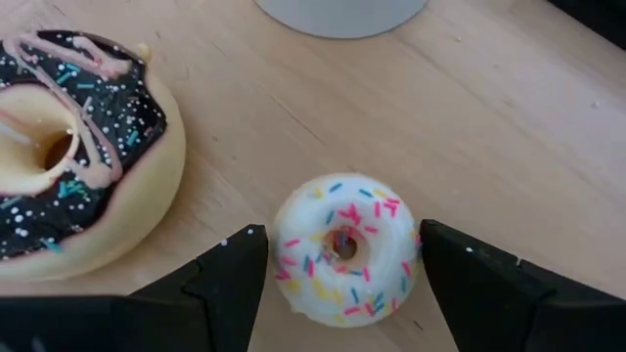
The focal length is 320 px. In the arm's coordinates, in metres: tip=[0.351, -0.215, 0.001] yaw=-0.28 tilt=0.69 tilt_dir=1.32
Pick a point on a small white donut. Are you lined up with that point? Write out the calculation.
Small white donut: at (342, 256)
Spot straight below the gripper: (345, 233)
Offset right in the image ≈ -0.002 m
Offset up in the image ≈ -0.009 m
Image right, in the arm's axes = (cos(yaw), sin(yaw)) = (cos(-0.28), sin(-0.28)) = (0.961, -0.276)
Image up, in the arm's axes = (-sin(yaw), cos(yaw)) = (0.276, 0.961)
Move = offset right × image right + offset up × image up = -0.002 × (0.961, -0.276) + (-0.009) × (0.276, 0.961) = (-0.004, -0.008) m
New position = tip + move = (0.351, -0.215) + (-0.004, -0.008) = (0.347, -0.223) m
Distance to move = √((-0.004)² + (-0.008)²) = 0.009 m
Lined up (within 0.02 m)? 0.009 < 0.02, so yes
